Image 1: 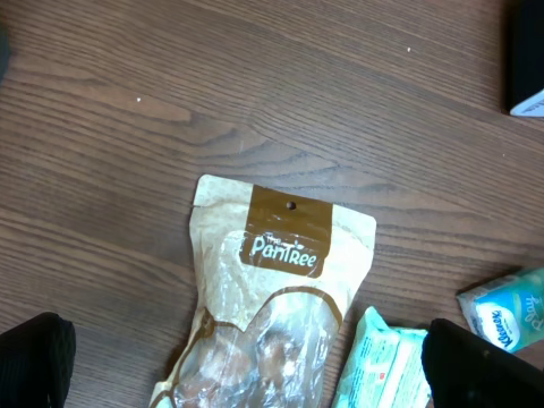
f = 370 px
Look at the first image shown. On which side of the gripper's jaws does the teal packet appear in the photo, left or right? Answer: right
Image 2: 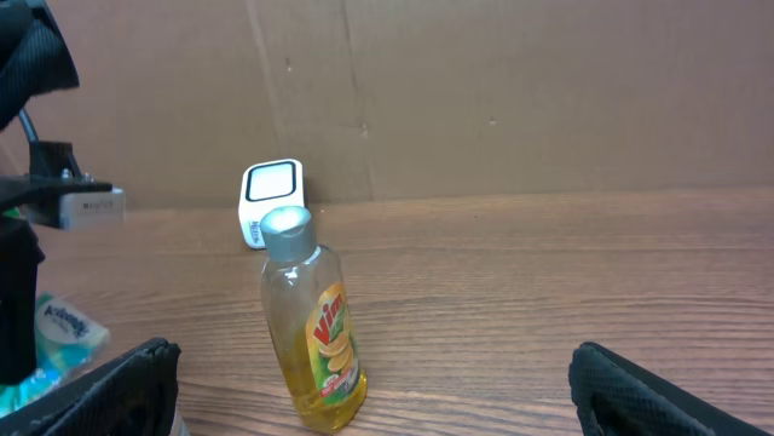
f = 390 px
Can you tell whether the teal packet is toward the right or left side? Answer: left
